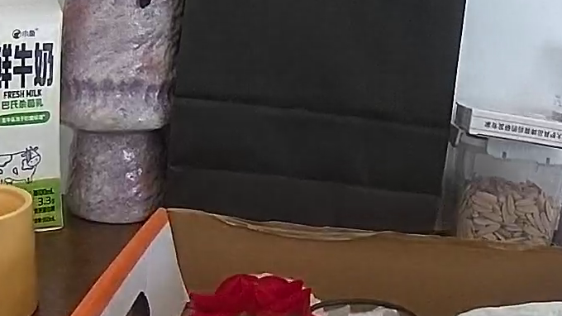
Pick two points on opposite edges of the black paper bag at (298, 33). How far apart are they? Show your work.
True size ≈ 24.8 cm
Edge pixels: (184, 19), (458, 53)
Apparent size = √((458 - 184)² + (53 - 19)²) = 276 px
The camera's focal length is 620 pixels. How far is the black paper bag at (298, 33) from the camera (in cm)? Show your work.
Depth = focal length · true size / apparent size = 620 · 24.8 / 276 = 55.7 cm
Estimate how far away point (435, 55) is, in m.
0.531
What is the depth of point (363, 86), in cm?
54.2
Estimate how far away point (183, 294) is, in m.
0.414
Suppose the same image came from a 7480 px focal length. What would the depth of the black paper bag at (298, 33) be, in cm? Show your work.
Depth = focal length · true size / apparent size = 7480 · 24.8 / 276 = 672.1 cm
